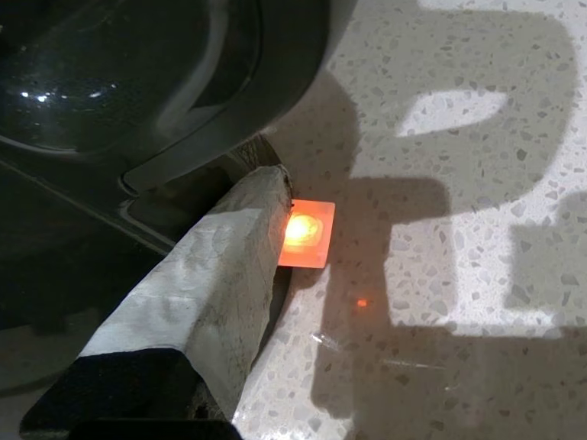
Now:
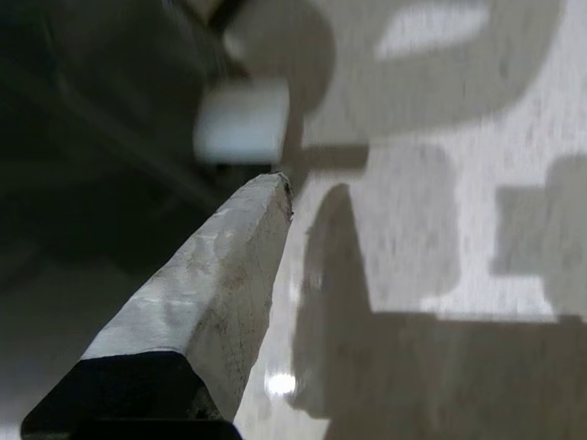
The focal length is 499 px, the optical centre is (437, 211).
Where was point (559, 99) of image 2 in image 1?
[575, 182]
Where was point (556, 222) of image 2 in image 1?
[571, 305]
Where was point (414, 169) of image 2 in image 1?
[433, 248]
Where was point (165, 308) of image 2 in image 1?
on the gripper
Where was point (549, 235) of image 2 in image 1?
[565, 319]
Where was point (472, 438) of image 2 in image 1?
out of view
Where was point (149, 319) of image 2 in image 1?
on the gripper
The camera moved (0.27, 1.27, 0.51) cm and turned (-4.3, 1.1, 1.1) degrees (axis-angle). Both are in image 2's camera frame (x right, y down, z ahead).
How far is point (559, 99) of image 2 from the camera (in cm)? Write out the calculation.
In image 1: (575, 182)
Lens distortion: small
Without the rotation = (575, 182) rotated by (4.3, -1.1, -1.1) degrees = (565, 142)
Disparity in y = 142 - 99 = 43 px
Pixels from centre = 142 - 211 = -69 px
Depth = (focal length × move down - pixels from centre × move ahead) / disparity = (499 × 1.27 - (-69) × 0.51) / 43 = (633.73 - (-35.19)) / 43 = 668.92 / 43 = 15.6 cm
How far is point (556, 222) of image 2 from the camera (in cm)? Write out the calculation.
In image 1: (571, 305)
Lens distortion: small
Without the rotation = (571, 305) rotated by (4.3, -1.1, -1.1) degrees = (561, 264)
Disparity in y = 264 - 222 = 42 px
Pixels from centre = 264 - 211 = 53 px
Depth = (focal length × move down - pixels from centre × move ahead) / disparity = (499 × 1.27 - 53 × 0.51) / 42 = (633.73 - 27.03) / 42 = 606.7 / 42 = 14.4 cm
